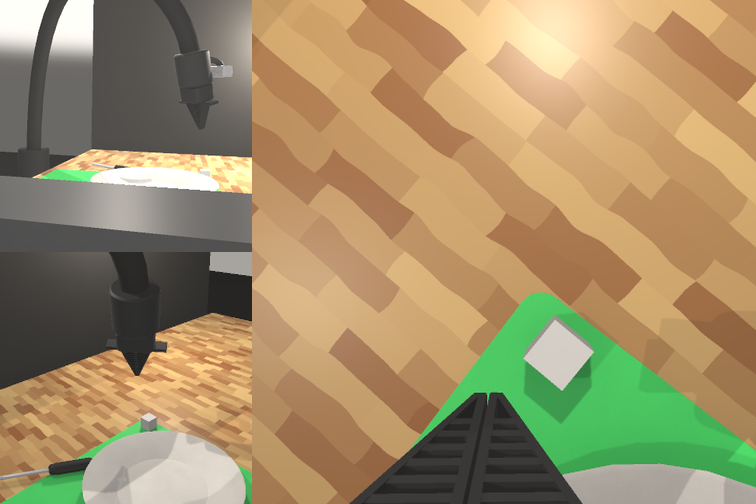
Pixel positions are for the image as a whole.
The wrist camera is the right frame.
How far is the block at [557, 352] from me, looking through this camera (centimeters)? 19.6 centimeters
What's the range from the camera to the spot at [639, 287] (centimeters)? 21.5 centimeters
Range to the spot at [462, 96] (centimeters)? 22.6 centimeters
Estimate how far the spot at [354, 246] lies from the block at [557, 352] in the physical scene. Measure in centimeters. 11.0 centimeters
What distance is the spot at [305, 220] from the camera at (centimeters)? 23.2 centimeters
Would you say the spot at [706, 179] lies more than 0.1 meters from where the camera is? yes
